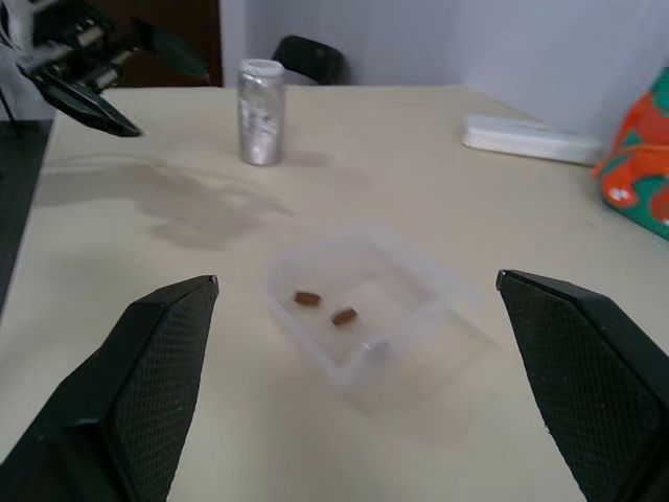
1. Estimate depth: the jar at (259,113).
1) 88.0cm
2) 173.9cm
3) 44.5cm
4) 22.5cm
3
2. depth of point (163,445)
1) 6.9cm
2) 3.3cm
1
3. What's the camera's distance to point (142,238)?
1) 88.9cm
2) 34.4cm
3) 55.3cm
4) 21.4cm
2
